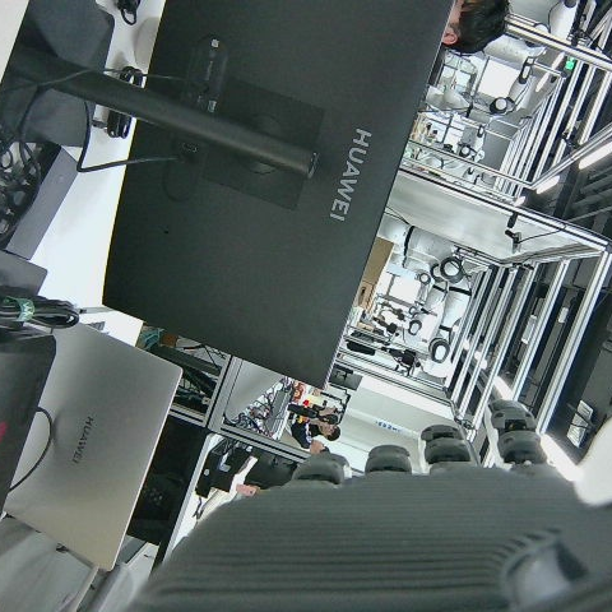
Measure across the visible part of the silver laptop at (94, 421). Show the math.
True size ≈ 30.1 cm
Opposite edges: (53, 537), (122, 343)
Apparent size = √((122 - 53)² + (537 - 343)²) = 206 px
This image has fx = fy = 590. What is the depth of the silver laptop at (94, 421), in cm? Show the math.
Depth = focal length × true size / apparent size = 590 × 30.1 / 206 = 86.2 cm
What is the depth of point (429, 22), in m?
0.650
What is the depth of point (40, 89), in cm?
64.8
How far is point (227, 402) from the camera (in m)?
2.190
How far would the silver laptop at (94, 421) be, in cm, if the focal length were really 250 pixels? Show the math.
Depth = focal length × true size / apparent size = 250 × 30.1 / 206 = 36.5 cm
